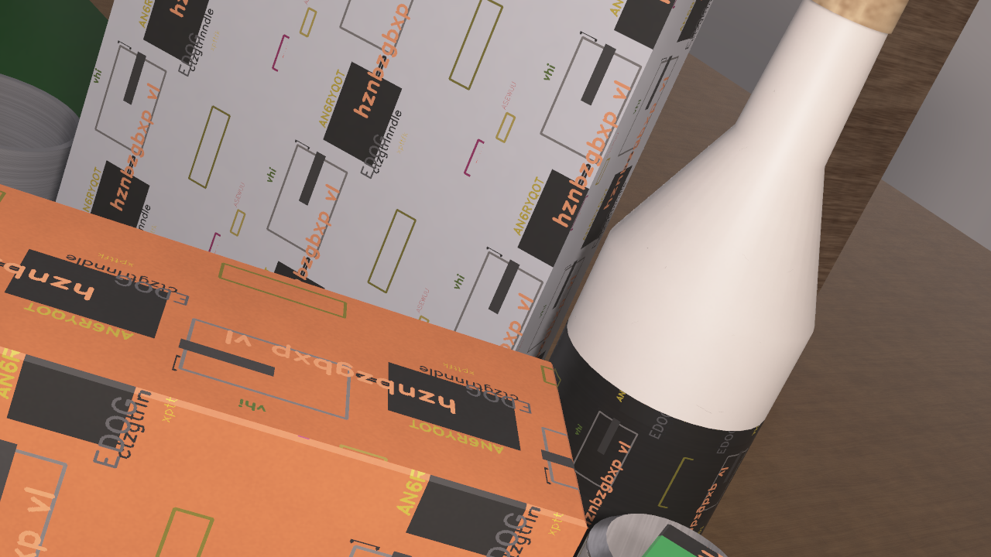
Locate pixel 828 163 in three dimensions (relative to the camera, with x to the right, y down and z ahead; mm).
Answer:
(692, -239, 2874)

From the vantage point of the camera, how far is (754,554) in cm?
236.2

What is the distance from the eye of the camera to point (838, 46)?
42.2 centimetres

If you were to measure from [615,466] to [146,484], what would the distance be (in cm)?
24.6

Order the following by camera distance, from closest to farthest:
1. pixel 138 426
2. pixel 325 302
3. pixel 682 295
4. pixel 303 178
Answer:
pixel 138 426 < pixel 325 302 < pixel 682 295 < pixel 303 178

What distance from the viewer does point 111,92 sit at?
53.7cm

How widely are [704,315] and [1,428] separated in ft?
0.834

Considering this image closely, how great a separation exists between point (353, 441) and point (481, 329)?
263 millimetres

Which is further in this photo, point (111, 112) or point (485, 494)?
point (111, 112)

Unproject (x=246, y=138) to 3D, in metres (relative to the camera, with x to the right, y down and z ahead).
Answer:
(-0.093, -0.052, 0.519)

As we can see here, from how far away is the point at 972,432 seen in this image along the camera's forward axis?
3273 mm

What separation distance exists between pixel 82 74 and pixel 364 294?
1.593ft

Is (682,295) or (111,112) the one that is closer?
(682,295)

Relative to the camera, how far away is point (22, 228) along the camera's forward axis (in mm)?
258

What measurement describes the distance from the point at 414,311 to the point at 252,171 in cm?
8.2

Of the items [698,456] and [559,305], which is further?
[559,305]

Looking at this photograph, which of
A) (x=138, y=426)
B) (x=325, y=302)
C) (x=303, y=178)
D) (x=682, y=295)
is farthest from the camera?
(x=303, y=178)

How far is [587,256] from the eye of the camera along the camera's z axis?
1.729 ft

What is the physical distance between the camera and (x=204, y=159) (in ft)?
1.732

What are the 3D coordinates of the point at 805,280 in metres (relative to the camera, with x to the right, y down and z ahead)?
(0.100, 0.001, 0.446)

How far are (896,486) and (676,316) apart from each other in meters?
2.549

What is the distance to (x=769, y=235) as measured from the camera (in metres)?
0.435

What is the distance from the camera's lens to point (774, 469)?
2.683m
